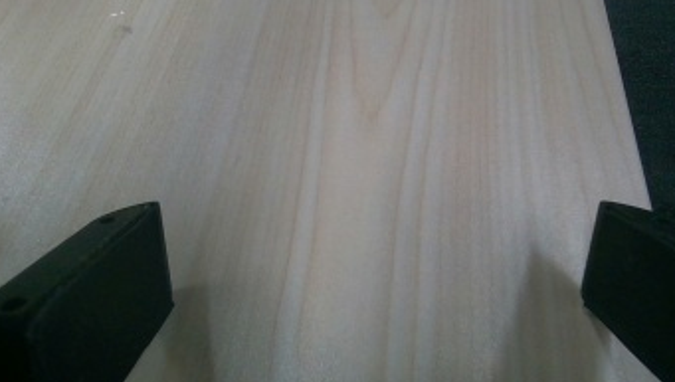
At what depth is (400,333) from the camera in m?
0.094

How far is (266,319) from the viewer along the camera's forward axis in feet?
0.309

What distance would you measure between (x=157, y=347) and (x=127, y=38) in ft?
0.307

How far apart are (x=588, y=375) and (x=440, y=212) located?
4.6 cm

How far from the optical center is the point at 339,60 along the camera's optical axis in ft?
0.423

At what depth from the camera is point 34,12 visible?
135 mm

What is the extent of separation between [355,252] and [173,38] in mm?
87

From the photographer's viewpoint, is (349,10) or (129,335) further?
(349,10)

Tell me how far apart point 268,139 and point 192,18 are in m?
0.053

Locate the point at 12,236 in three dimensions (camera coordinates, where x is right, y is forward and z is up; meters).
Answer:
(-0.078, 0.101, -0.011)

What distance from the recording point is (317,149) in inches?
4.51

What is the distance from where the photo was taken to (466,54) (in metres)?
0.131

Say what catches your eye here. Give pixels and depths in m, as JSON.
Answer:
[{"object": "light wooden table", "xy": [388, 151], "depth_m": 0.115}]

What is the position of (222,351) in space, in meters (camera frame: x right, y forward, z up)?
(-0.024, 0.091, -0.034)

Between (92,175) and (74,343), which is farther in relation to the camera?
(92,175)

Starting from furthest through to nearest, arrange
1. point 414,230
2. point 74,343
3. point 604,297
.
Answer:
point 414,230 → point 604,297 → point 74,343

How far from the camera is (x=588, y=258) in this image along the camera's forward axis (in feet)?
0.297

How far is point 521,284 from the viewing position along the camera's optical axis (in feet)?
0.326
